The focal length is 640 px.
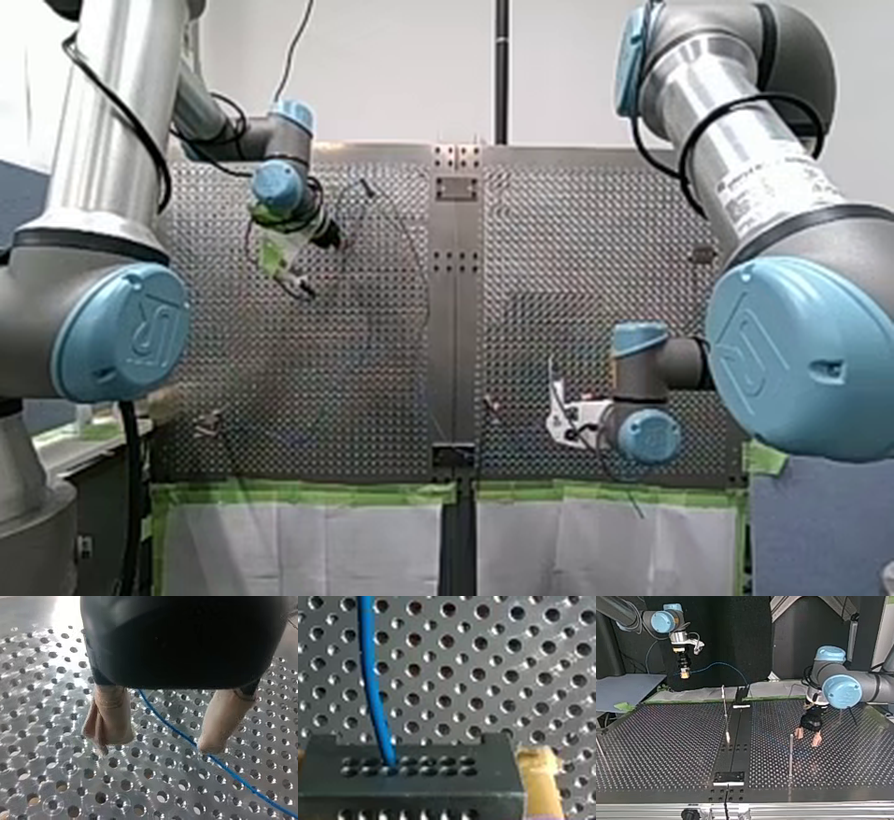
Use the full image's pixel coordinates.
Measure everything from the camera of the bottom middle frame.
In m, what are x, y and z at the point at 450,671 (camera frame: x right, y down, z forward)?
(0.002, -0.023, 0.399)

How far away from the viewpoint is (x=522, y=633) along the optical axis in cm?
38.0

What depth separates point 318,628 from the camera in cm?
39.1

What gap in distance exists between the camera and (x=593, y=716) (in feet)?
1.32

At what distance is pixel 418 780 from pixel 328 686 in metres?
0.30

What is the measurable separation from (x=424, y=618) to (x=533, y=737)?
0.343ft

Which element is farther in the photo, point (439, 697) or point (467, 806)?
point (439, 697)

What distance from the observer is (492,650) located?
38.6 centimetres

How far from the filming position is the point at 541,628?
378mm

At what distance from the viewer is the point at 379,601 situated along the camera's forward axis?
381mm

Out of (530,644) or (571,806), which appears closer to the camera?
(530,644)

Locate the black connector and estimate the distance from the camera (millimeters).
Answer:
[407, 797], 112 millimeters

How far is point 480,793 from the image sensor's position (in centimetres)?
11.2

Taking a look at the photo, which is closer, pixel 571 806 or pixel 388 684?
pixel 388 684

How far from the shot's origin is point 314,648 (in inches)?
15.43

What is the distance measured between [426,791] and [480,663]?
282 millimetres

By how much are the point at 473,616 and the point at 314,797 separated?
0.906 feet

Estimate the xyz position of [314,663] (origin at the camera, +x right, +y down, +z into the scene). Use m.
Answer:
(-0.084, -0.028, 0.398)
